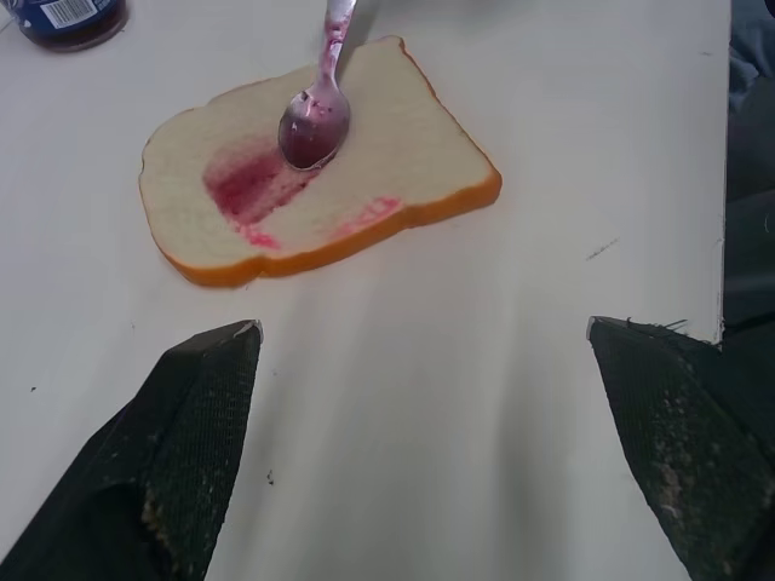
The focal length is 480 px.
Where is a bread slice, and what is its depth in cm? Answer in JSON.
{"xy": [235, 217], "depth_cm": 18.6}
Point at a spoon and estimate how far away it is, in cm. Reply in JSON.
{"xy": [316, 118], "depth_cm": 19.1}
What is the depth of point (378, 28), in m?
0.253
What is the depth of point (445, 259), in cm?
18.2
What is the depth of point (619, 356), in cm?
9.0
